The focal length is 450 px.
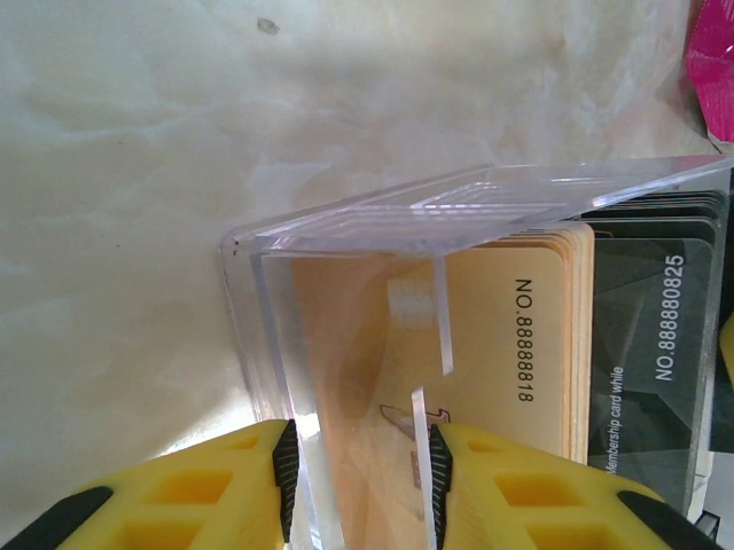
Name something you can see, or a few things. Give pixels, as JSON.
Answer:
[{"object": "clear box", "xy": [379, 219]}]

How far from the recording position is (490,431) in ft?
0.293

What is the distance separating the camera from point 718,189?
0.094m

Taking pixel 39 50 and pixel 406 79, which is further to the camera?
pixel 406 79

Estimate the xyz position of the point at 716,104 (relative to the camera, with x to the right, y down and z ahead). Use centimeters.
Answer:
(17.5, -8.5, 21.9)

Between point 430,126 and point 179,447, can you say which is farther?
point 430,126

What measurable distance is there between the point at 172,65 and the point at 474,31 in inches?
3.62

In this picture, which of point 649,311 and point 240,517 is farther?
point 649,311

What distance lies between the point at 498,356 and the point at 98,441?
3.10 inches

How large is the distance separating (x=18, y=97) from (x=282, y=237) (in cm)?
5.2

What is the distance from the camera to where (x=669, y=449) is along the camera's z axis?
0.097 m

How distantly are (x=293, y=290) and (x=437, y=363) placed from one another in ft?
0.119

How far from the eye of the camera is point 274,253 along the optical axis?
0.332ft

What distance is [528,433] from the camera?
0.283ft

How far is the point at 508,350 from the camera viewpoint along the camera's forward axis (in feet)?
0.271

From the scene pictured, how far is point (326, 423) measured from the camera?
0.111m

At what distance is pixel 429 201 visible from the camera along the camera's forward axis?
0.387ft

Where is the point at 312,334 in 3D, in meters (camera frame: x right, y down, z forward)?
(-0.011, 0.013, 0.103)
